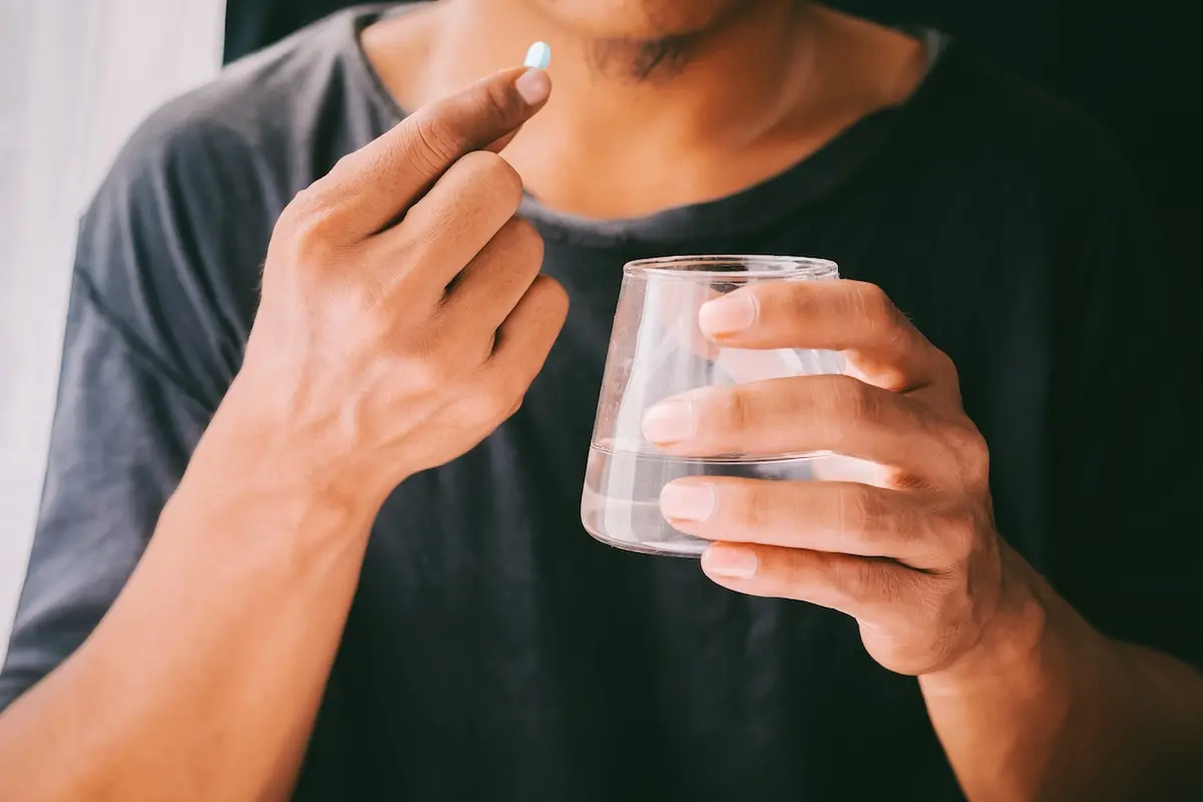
How wide must the gripper open to fit around the clear glass tumbler?
=> 100 millimeters.
